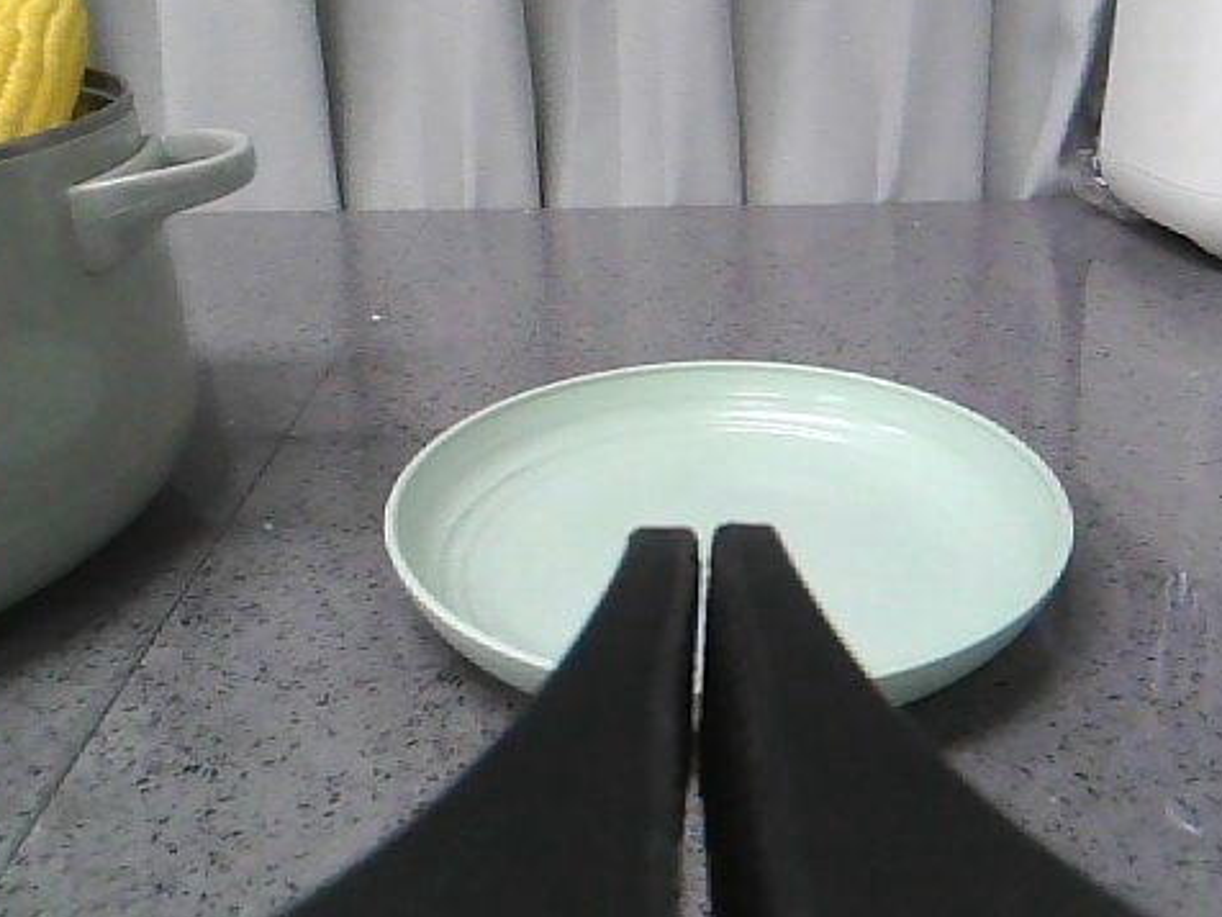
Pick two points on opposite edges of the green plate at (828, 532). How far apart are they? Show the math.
True size ≈ 19.2 cm
Edges: (386, 517), (1068, 541)
Apparent size = sqrt((1068 - 386)^2 + (541 - 517)^2) = 682 px
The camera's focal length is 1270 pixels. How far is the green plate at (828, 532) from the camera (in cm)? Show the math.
Distance = focal length * true size / apparent size = 1270 * 19.2 / 682 = 35.8 cm
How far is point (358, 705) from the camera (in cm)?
33.0
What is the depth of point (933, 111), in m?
0.798
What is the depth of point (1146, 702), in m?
0.329
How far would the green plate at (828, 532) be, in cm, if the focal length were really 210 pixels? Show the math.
Distance = focal length * true size / apparent size = 210 * 19.2 / 682 = 5.9 cm
